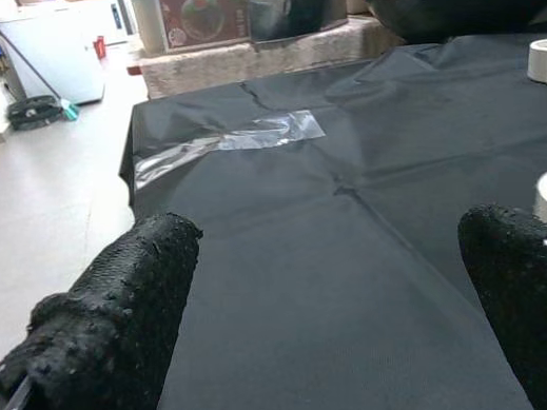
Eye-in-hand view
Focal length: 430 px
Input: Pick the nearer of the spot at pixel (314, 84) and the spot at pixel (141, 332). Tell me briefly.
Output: Going with the spot at pixel (141, 332).
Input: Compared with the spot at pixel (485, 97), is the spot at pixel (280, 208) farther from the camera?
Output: no
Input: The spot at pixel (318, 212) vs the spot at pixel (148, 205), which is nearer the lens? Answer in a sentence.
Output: The spot at pixel (318, 212) is the nearer one.
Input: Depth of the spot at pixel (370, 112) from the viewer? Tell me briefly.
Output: Estimated at 413 mm.
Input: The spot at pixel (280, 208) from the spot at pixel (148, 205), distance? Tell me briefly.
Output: Around 101 mm.
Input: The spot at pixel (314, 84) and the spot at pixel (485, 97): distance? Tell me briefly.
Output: Straight line: 202 mm.
